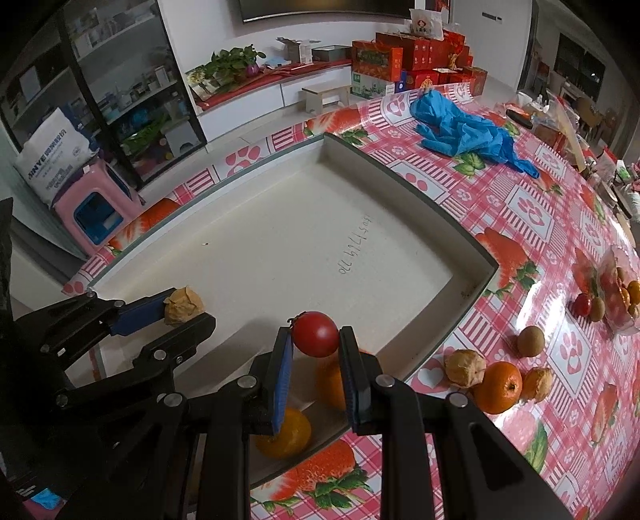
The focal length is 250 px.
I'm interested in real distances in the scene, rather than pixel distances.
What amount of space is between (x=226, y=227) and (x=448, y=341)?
212 millimetres

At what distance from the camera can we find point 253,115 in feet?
4.146

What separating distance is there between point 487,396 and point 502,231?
170mm

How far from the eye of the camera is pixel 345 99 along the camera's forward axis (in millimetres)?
1395

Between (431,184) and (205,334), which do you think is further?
(431,184)

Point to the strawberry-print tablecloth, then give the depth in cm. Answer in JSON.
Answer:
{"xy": [520, 208], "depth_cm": 21.2}

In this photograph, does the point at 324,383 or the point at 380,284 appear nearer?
the point at 324,383

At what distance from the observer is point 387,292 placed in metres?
0.176

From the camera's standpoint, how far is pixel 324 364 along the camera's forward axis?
0.131 m

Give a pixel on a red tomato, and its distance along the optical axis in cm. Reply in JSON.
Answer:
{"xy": [315, 334], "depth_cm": 10.7}

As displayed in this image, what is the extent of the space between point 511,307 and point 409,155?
0.679ft

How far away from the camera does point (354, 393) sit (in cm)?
7.3

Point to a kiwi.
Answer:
[531, 340]

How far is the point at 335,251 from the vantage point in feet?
0.641

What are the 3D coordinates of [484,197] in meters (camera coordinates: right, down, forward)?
(0.196, -0.087, 0.222)

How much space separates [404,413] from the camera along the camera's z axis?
2.35 inches

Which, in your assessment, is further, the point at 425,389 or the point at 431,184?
the point at 431,184

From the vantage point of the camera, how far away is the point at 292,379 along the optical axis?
0.496 feet

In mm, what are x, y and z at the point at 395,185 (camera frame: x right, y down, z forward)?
(71, -77, 196)

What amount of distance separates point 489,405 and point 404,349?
0.076 meters

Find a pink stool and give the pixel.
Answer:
(94, 208)
